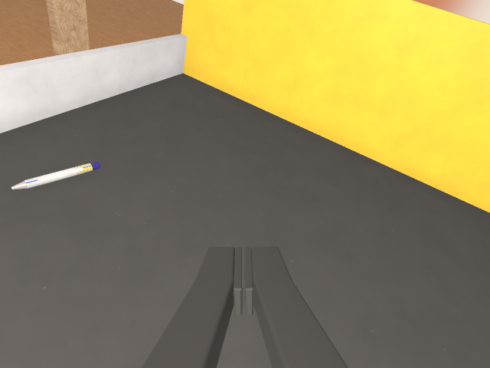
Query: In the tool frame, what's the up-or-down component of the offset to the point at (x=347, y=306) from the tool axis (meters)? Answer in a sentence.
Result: Relative to where the jaws point in the wrist view, the point at (x=347, y=306) is 0.236 m down.
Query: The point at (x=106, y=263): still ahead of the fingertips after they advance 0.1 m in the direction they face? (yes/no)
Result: Yes.
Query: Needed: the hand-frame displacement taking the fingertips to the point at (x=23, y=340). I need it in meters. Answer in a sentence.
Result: The displacement from the fingertips to the point at (x=23, y=340) in the end-effector frame is 0.219 m to the left, 0.187 m down and 0.151 m forward.
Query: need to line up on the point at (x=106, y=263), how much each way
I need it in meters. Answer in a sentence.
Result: Along its own axes, the gripper should go toward the point at (x=106, y=263) by 0.173 m to the left and 0.162 m down.
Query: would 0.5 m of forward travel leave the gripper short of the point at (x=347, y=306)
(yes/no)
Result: No.
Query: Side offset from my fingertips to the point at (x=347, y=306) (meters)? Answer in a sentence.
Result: Taken left-right from the claw, the point at (x=347, y=306) is located 0.143 m to the right.
